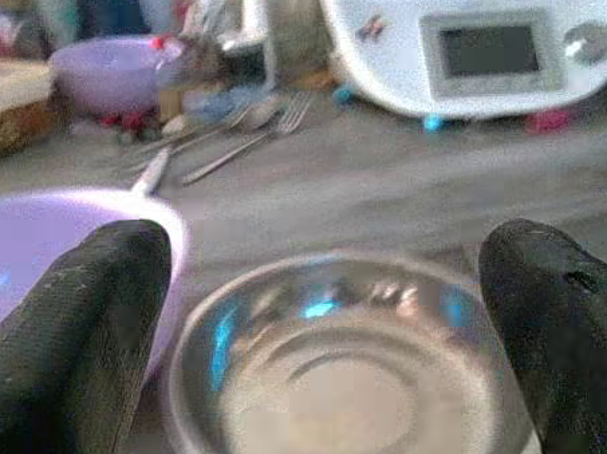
Q1. The dish located at [350, 399] is how far from the camera (inches)?
A1. 8.5

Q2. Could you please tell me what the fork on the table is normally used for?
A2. Eating food

Q3. What's the range from the camera to the surface at [178, 185] (inches)?
A3. 16.5

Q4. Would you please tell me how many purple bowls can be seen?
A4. There are two purple bowls.

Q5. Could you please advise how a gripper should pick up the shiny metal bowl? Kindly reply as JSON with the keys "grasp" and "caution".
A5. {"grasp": "pinch the rim with one finger inside and one outside", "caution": "keep it level and grip firmly, as the smooth metal may slip"}

